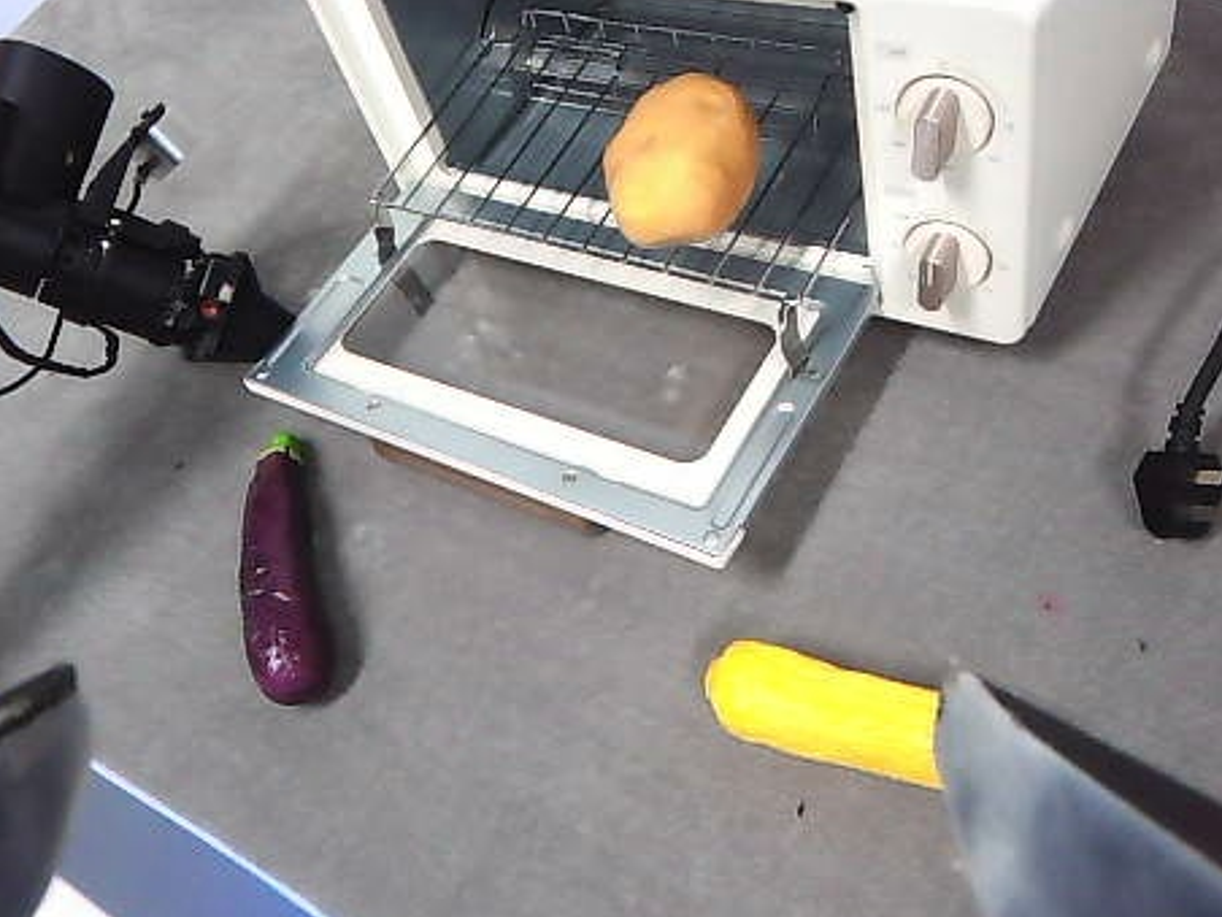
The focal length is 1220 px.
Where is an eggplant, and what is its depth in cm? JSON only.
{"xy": [287, 639], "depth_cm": 55.3}
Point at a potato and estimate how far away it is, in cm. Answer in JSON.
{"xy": [685, 152], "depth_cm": 51.9}
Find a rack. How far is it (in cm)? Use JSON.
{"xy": [504, 155], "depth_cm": 69.5}
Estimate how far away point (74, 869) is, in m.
0.56
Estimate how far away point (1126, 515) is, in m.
0.51
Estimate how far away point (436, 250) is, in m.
0.73
